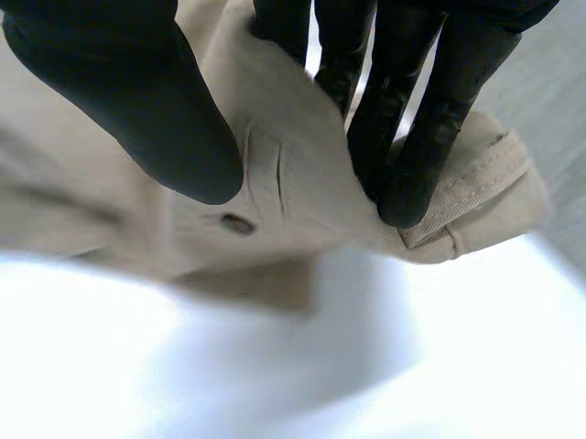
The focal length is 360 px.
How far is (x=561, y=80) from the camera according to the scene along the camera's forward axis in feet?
1.818

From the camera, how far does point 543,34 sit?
57.1 cm

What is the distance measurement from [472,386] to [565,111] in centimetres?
49.2

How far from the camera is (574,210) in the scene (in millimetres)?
549

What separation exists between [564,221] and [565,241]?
0.032 m

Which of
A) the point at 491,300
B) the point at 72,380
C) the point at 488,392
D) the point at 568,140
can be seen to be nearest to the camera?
the point at 72,380

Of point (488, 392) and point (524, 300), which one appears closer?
point (488, 392)

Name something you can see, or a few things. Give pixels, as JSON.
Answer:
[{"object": "small dark button", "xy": [238, 223]}]

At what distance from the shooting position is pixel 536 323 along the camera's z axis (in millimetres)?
363

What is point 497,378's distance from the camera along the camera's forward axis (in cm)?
29.8

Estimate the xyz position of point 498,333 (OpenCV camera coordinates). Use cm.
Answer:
(19.5, 10.9, 33.3)

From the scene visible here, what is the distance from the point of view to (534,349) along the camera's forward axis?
0.339m

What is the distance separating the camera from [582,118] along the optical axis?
0.535 metres

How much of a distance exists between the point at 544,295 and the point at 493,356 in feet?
0.454

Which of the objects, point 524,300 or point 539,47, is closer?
point 524,300

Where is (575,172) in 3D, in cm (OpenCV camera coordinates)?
(43.7, -6.8, 54.6)

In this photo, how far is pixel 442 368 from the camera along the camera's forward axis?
285mm

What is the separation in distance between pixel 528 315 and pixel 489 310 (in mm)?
57
